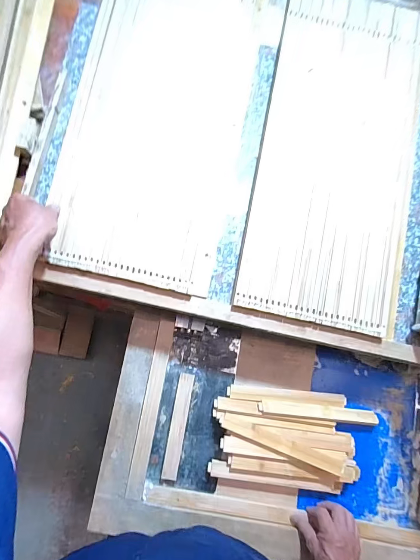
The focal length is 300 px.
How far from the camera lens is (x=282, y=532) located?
530mm

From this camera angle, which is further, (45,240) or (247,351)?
(247,351)

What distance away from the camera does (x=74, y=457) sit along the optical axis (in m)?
1.175

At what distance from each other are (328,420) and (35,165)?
757mm

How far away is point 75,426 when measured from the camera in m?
1.216

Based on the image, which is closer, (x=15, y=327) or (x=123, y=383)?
(x=15, y=327)

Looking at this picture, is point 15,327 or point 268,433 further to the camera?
point 268,433

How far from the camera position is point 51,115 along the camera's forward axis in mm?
587

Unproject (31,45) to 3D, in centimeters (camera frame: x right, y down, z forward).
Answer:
(-33.7, -43.0, 59.7)

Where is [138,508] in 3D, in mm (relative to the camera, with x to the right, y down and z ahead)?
(-136, 437, 500)

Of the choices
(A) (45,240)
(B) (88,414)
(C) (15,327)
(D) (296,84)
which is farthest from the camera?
(B) (88,414)

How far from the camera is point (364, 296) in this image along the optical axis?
1.854 ft

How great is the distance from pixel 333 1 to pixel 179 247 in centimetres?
61.5

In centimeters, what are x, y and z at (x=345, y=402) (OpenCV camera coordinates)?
(28.3, 26.5, 62.0)

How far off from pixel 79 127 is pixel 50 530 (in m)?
1.431

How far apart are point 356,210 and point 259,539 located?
0.658 metres

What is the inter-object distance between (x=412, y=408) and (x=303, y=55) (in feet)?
2.504

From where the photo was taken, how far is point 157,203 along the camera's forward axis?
1.857 ft

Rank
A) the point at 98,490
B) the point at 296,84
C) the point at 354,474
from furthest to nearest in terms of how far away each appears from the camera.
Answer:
1. the point at 296,84
2. the point at 354,474
3. the point at 98,490

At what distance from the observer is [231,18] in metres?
0.692

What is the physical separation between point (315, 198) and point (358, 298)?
0.204 m

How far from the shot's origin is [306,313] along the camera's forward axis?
54.4cm

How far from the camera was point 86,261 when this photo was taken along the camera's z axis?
515 millimetres
